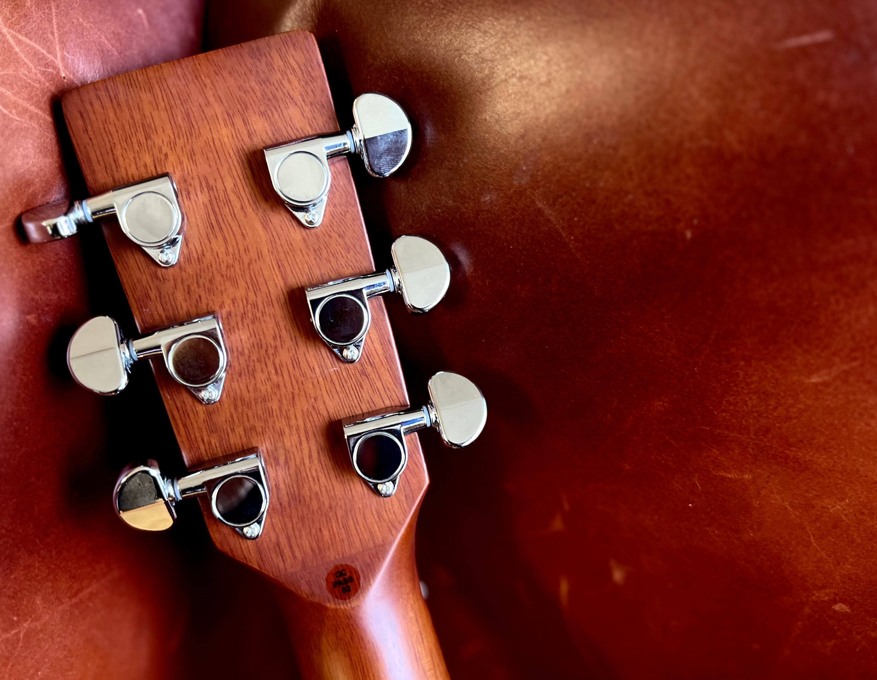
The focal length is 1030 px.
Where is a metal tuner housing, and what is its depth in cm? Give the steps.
Pixel: (130, 210)
Edges: (21, 217), (182, 217)
Size in the image = 182 - 21 = 161 px
True size ≈ 4.8 cm
Distance = focal length * true size / size in the image = 1030 * 4.8 / 161 = 30.7 cm
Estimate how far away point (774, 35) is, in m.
0.27
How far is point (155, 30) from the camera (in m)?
0.36
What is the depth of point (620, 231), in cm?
30.0
